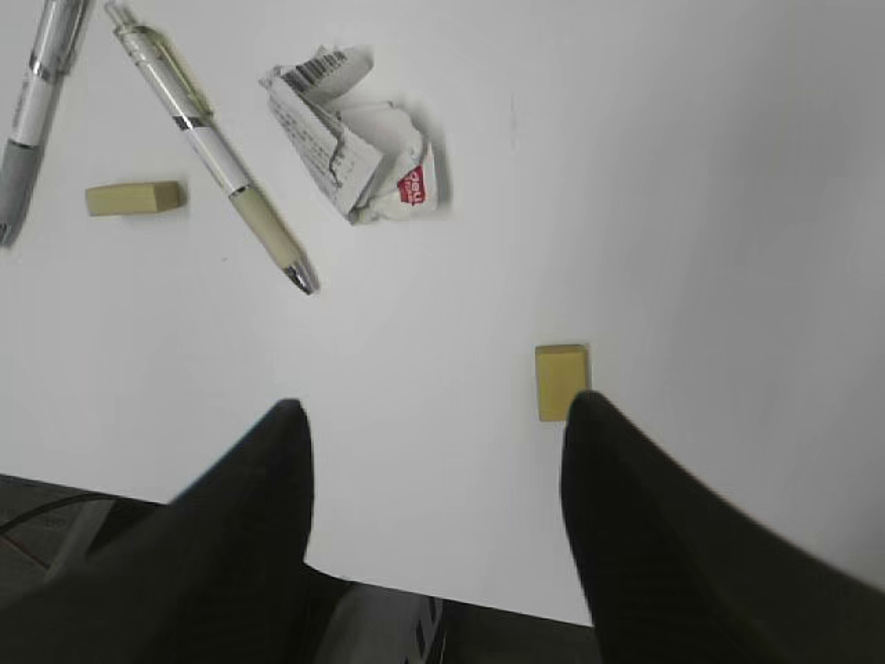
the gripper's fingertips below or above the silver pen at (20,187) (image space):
Below.
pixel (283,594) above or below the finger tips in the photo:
Below.
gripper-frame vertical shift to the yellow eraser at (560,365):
73 mm down.
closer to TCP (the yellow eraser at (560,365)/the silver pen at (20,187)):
The yellow eraser.
